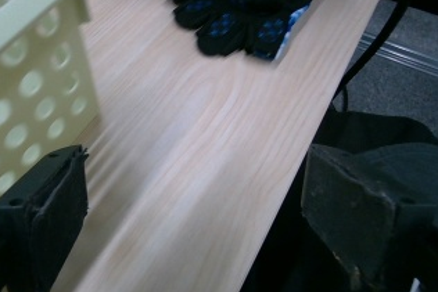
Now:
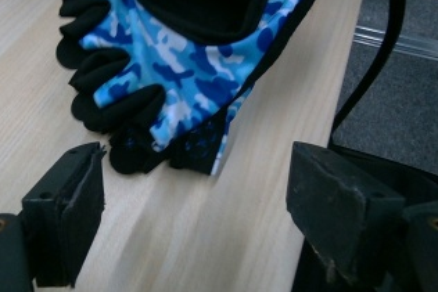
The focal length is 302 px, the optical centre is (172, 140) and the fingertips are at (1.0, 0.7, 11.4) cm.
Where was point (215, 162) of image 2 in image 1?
[279, 50]
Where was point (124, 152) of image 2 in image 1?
[209, 39]
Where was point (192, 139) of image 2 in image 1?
[264, 29]
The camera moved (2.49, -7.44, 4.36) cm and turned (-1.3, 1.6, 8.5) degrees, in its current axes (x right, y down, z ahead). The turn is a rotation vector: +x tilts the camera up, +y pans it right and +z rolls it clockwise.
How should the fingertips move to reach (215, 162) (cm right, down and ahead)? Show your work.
Match in image 1: (279, 50)
Lens distortion: small
Corrected for the turn = (279, 50) rotated by (1.3, -1.6, -8.5) degrees = (255, 29)
Parallax in y = 29 − 162 = -133 px
Pixels from centre = 29 − 140 = -111 px
Depth = (focal length × move down − pixels from centre × move ahead) / parallax = (302 × (-7.44) − (-111) × 4.36) / (-133) = (-2246.88 − (-483.96)) / (-133) = -1762.92 / (-133) = 13.3 cm
Right of the camera = (x − centre x) × depth / focal length = (215 − 172) × 13.3 / 302 = 1.9 cm
Down from the camera = (y − centre y) × depth / focal length = (162 − 140) × 13.3 / 302 = 1.0 cm
Offset = (right, down, depth) − fingertips = (1.9, 1.0, 13.3) − (1.0, 0.7, 11.4) = (0.9, 0.3, 1.9) cm
Between the fingers? no
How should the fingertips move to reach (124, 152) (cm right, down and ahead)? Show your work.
Match in image 1: (209, 39)
Lens distortion: small
Corrected for the turn = (209, 39) rotated by (1.3, -1.6, -8.5) degrees = (185, 28)
Parallax in y = 28 − 152 = -124 px
Pixels from centre = 28 − 140 = -112 px
Depth = (focal length × move down − pixels from centre × move ahead) / parallax = (302 × (-7.44) − (-112) × 4.36) / (-124) = (-2246.88 − (-488.32)) / (-124) = -1758.56 / (-124) = 14.2 cm
Right of the camera = (x − centre x) × depth / focal length = (124 − 172) × 14.2 / 302 = -2.3 cm
Down from the camera = (y − centre y) × depth / focal length = (152 − 140) × 14.2 / 302 = 0.6 cm
Offset = (right, down, depth) − fingertips = (-2.3, 0.6, 14.2) − (1.0, 0.7, 11.4) = (-3.3, -0.1, 2.8) cm
Between the fingers? no
